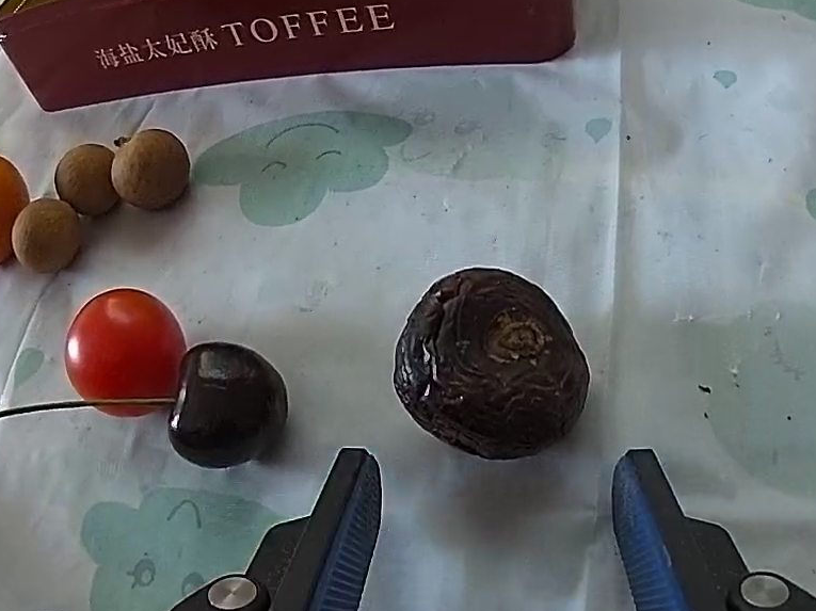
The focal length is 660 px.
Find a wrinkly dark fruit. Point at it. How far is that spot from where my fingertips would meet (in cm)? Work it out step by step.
Where the fingertips would meet: pixel (499, 481), depth ≈ 12.9 cm
Wrinkly dark fruit: pixel (489, 372), depth ≈ 11.7 cm
Ahead = object depth - fingertip depth = 11.7 - 12.9 = -1.2 cm
Right of the fingertips ≈ -0.2 cm
Down from the fingertips ≈ -2.4 cm
Distance = √(ahead² + right² + down²) = √((-1.2)² + (-0.2)² + (-2.4)²) = 2.7 cm
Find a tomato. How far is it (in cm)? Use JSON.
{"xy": [122, 338], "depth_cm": 13.1}
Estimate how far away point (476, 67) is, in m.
0.203
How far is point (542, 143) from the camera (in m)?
0.181
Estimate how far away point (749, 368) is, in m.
0.137
